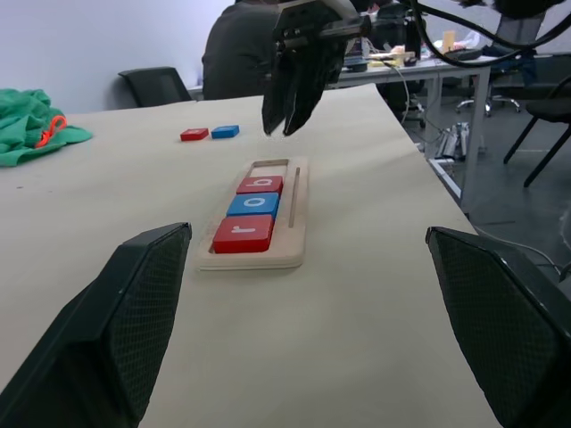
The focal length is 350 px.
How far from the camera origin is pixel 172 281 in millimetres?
88

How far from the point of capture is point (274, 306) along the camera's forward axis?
0.513ft

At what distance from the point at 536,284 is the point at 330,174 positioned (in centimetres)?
23.2

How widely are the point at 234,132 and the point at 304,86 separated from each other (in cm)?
19.6

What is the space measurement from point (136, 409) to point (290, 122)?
255 mm

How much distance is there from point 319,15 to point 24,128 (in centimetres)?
42.1

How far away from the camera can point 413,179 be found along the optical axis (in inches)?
10.71

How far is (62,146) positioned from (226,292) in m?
0.445

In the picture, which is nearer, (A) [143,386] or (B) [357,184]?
(A) [143,386]

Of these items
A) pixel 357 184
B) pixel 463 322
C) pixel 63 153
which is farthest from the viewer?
pixel 63 153

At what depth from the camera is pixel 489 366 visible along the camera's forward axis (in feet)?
0.237

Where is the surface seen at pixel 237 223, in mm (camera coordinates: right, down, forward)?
(-28, 4, 208)

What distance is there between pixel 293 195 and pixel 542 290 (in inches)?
7.46

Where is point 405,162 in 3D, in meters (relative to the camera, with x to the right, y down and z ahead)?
(0.104, -0.047, 0.305)

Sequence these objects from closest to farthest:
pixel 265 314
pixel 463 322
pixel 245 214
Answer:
pixel 463 322, pixel 265 314, pixel 245 214

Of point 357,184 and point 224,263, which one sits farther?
point 357,184

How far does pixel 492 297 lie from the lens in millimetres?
71

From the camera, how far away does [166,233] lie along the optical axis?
0.087 m

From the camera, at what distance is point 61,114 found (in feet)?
1.770

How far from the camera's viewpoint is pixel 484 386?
7.5cm

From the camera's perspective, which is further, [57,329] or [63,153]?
[63,153]

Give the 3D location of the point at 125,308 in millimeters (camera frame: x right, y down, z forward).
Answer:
(-28, 16, 62)

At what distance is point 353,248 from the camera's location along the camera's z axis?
193mm
